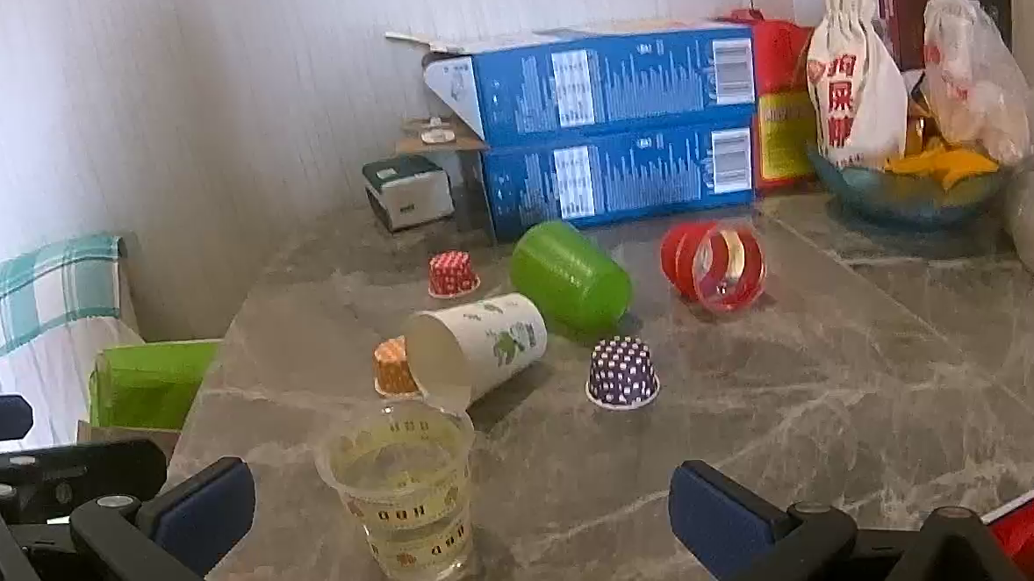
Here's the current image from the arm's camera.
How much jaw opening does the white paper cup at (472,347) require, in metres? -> 0.059
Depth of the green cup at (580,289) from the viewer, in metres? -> 0.482
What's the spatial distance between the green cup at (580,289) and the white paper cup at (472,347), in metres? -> 0.111
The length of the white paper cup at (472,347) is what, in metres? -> 0.098
